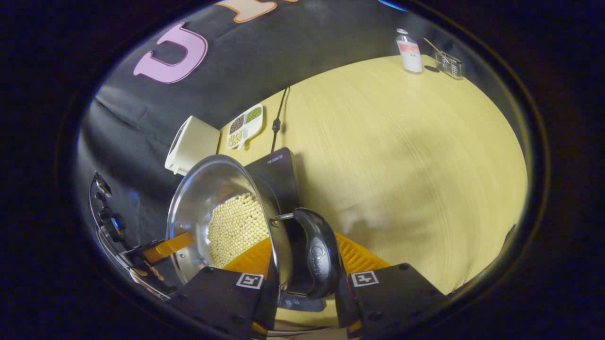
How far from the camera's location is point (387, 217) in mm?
208

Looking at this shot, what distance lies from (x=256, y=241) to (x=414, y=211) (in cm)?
24.4

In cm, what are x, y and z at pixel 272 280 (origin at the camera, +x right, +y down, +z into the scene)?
(-1.8, 7.3, 6.8)

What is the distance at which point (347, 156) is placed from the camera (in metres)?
0.279

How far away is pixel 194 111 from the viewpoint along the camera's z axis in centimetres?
42.0

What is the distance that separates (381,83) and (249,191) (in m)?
0.421

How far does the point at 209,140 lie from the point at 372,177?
54.3 centimetres

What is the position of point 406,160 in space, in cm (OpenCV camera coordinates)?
(18.1, -2.6, 22.0)

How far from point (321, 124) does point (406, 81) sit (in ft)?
0.932

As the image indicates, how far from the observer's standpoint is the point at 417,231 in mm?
175

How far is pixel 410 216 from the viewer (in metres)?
0.189

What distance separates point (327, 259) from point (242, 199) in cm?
17.5

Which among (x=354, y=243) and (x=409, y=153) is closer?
(x=354, y=243)

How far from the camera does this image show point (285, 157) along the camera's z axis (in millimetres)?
274

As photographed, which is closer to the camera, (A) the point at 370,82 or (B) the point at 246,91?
(A) the point at 370,82

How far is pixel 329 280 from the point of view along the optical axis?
70 mm

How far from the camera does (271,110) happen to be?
0.439m

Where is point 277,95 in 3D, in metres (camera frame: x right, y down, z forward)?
(-0.088, -0.307, 0.455)

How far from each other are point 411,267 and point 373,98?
14.48 inches

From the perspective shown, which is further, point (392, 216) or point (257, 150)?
point (257, 150)

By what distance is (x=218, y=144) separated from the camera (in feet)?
1.704

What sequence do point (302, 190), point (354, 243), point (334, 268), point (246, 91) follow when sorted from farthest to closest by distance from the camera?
1. point (246, 91)
2. point (302, 190)
3. point (354, 243)
4. point (334, 268)

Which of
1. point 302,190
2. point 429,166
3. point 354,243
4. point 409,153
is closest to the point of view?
point 354,243
